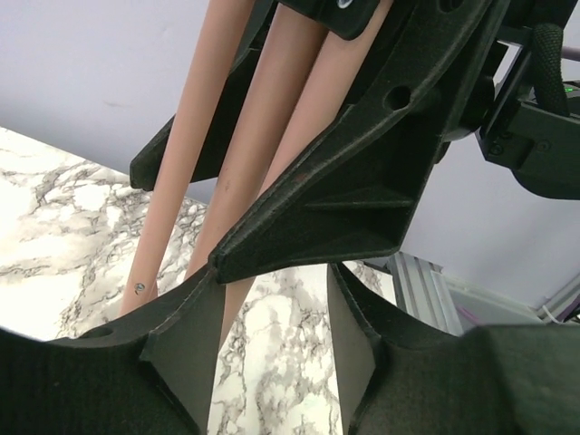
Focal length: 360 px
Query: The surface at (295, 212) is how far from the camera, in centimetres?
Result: 11.8
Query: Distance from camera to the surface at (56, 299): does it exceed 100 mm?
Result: yep
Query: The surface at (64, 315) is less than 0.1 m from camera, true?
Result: nope
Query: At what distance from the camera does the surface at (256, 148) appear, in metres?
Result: 0.137
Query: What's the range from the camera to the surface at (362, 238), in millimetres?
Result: 147
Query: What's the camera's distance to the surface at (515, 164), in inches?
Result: 7.6
